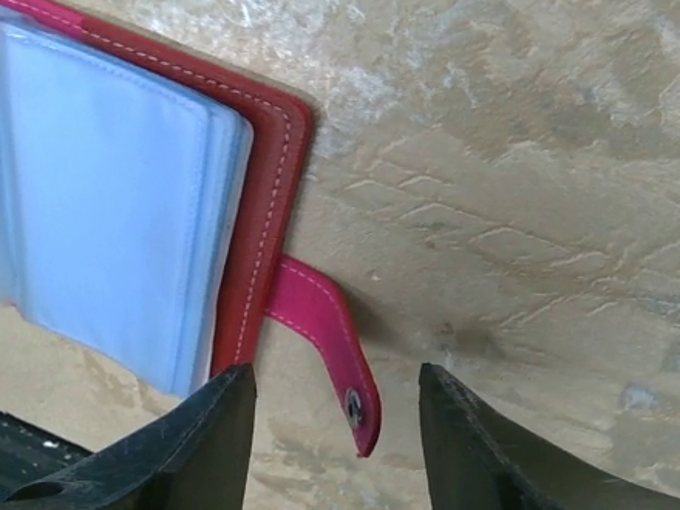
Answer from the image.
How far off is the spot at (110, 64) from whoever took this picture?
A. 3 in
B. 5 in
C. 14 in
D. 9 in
B
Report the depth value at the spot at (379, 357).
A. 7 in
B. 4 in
A
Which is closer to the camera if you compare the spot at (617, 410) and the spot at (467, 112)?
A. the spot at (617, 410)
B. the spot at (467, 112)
B
